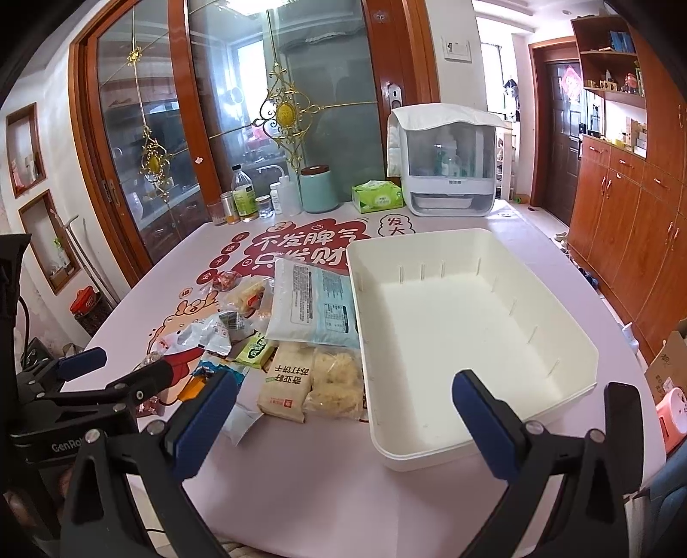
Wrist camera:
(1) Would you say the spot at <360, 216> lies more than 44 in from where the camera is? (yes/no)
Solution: No.
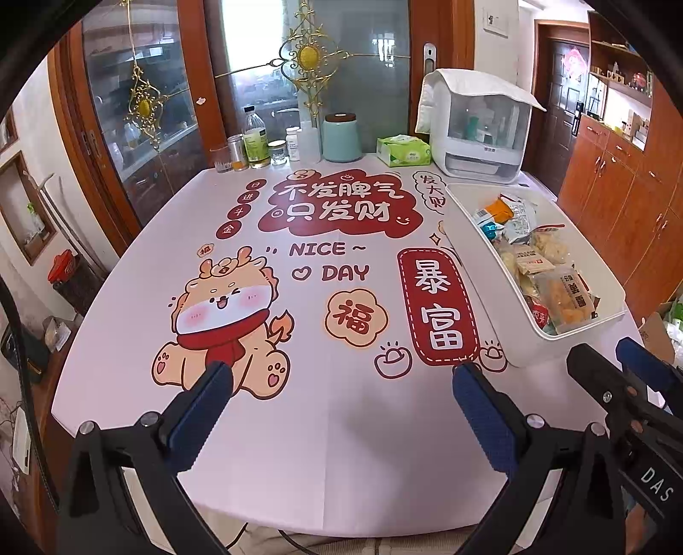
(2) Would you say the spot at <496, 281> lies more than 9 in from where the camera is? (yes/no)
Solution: Yes.
